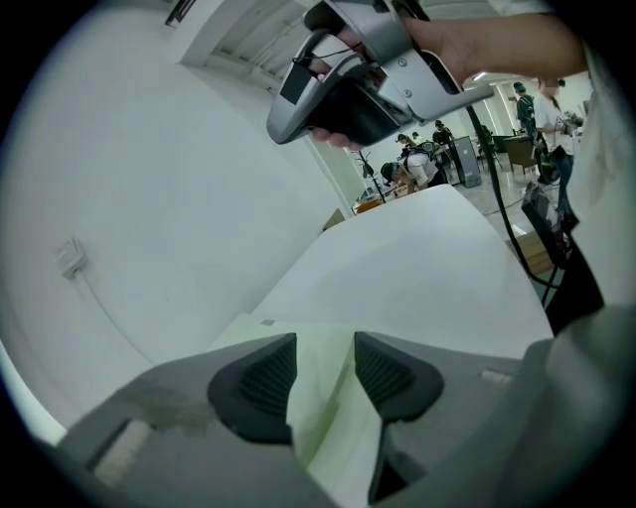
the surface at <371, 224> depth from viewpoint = 530 millimeters
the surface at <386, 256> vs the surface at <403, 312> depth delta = 129 millimeters
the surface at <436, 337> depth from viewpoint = 143 millimeters
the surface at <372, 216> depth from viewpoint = 590 millimeters
